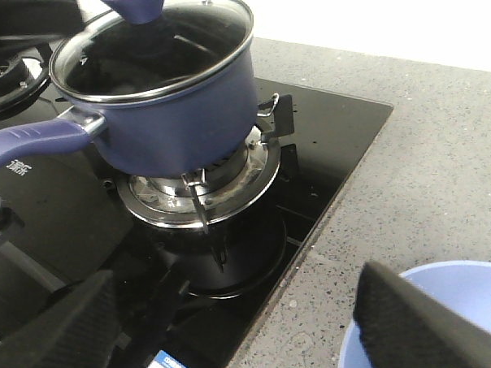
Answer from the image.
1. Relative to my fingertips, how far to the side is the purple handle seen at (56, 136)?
12cm to the left
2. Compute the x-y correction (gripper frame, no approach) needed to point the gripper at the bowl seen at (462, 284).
14cm to the right, 7cm down
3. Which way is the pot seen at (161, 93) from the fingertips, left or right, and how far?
5cm to the left
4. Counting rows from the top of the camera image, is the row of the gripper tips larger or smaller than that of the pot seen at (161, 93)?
Larger
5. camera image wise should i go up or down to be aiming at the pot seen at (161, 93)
Up
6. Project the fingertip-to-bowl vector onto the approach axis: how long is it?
11cm
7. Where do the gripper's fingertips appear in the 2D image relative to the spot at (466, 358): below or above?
Above
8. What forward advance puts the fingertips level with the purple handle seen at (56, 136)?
17cm
